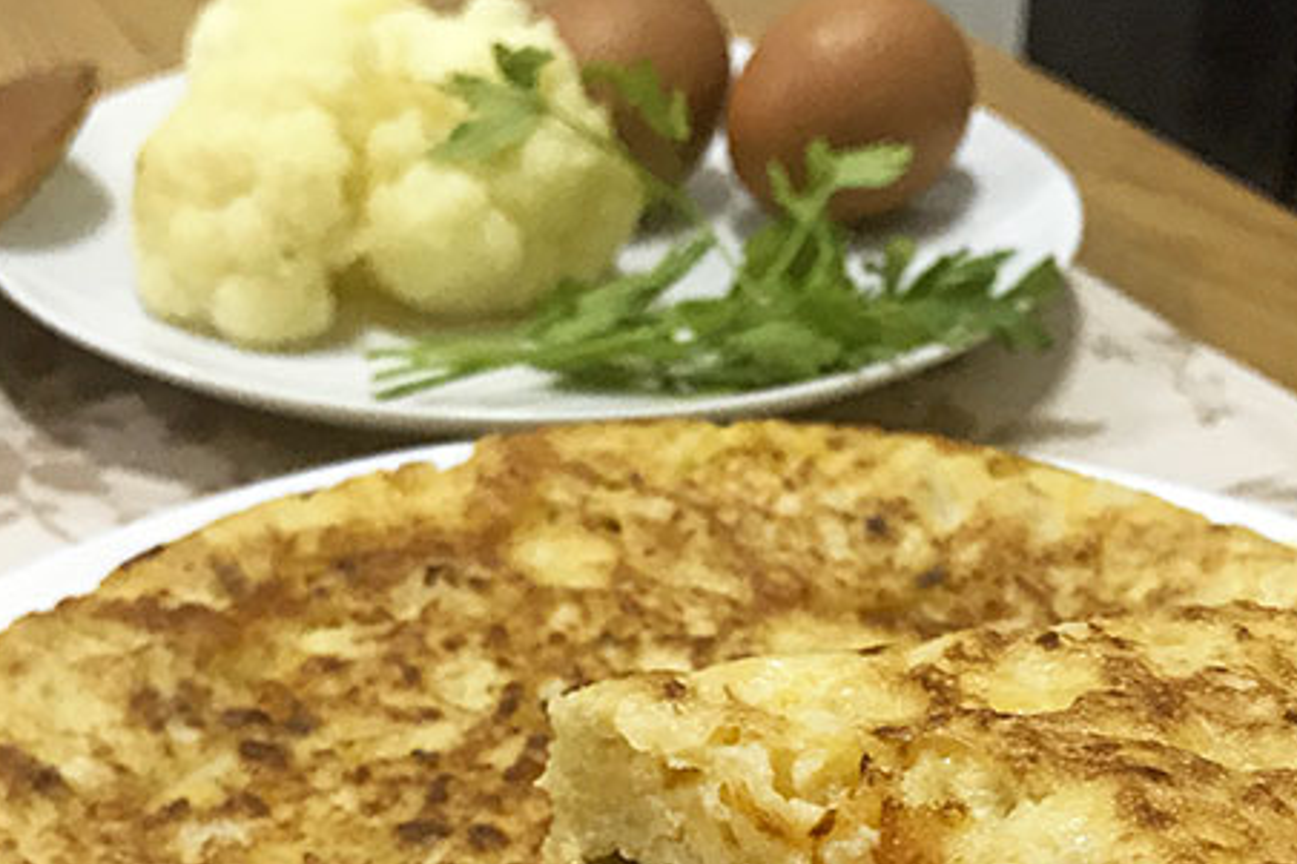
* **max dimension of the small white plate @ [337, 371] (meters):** 0.22
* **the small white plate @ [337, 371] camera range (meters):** 0.66
